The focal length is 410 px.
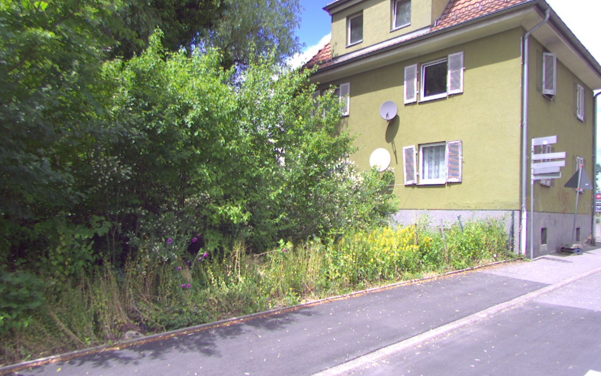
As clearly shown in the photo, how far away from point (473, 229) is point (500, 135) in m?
3.38

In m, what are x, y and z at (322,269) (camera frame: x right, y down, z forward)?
(0.35, 1.32, 7.02)

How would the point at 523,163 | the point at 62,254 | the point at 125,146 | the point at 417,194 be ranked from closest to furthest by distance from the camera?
the point at 62,254 < the point at 125,146 < the point at 523,163 < the point at 417,194

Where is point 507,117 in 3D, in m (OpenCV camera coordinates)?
(6.01, -1.99, 13.02)

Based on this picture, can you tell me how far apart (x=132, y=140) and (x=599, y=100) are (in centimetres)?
2051

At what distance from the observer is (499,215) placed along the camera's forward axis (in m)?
12.6

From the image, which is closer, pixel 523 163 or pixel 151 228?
pixel 151 228

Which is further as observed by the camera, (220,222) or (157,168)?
(220,222)

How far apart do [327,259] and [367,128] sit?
9.87 m

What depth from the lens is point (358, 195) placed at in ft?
38.4

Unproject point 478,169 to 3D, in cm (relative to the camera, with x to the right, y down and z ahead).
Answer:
(539, -53, 1345)

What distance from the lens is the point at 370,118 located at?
53.4 ft

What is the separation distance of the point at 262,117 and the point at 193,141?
1180 mm

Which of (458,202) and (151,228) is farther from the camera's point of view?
(458,202)

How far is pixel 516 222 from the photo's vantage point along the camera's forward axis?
1258 centimetres

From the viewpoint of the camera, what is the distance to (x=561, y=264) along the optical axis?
38.3 ft

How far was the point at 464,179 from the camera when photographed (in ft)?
45.0

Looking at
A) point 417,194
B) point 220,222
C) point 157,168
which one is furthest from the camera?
point 417,194

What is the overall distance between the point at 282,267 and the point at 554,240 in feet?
39.2

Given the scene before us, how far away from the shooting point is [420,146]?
14.8 m

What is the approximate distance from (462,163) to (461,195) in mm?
997

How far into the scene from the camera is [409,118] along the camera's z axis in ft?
49.7

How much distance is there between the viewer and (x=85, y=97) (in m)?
5.20
